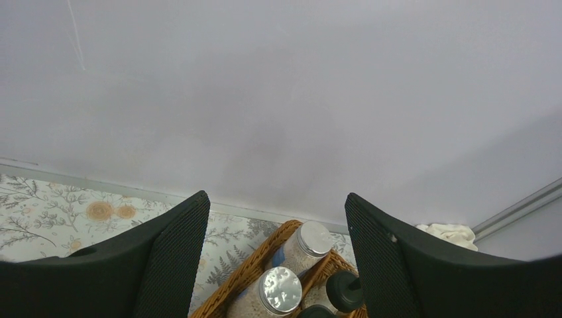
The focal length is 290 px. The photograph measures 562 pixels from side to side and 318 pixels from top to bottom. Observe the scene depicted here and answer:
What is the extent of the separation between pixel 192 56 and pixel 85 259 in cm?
34.8

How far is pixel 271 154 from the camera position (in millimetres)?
516

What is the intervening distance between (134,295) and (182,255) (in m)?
0.04

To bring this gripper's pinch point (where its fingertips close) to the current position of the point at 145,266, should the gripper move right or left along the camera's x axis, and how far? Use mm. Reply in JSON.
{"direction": "left", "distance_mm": 36}

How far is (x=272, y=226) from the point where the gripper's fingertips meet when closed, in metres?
0.48

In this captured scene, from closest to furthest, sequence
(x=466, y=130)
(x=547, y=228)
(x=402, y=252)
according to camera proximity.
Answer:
(x=402, y=252)
(x=466, y=130)
(x=547, y=228)

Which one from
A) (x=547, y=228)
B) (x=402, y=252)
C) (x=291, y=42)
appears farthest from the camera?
(x=547, y=228)

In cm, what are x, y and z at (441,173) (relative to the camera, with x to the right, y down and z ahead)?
(33.9, 2.4, 60.3)

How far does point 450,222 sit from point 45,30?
91.2cm

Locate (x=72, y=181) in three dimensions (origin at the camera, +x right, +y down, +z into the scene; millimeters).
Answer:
(-371, 35, 499)

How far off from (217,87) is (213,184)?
227 mm

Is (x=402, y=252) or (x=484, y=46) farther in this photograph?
(x=484, y=46)

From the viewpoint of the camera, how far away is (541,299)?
43 mm

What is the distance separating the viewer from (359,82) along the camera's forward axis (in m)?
0.42

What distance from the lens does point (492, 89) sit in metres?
0.45

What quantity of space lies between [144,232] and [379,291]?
0.270 ft

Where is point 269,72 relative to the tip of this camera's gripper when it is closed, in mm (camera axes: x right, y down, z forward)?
(-16, -142, 244)

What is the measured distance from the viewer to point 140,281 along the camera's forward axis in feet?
0.25

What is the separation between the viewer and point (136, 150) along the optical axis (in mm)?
480

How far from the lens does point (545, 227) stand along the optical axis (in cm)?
67.4

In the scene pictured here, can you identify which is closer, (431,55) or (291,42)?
(291,42)

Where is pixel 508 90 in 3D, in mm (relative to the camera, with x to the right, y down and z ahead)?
(364, -115, 453)

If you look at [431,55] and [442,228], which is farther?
[442,228]

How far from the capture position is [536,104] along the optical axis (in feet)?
1.58

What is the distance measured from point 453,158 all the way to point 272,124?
1.242 feet

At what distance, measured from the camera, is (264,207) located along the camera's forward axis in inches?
25.24

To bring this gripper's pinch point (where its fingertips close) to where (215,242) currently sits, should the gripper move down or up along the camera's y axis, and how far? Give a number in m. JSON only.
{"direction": "down", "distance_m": 0.134}
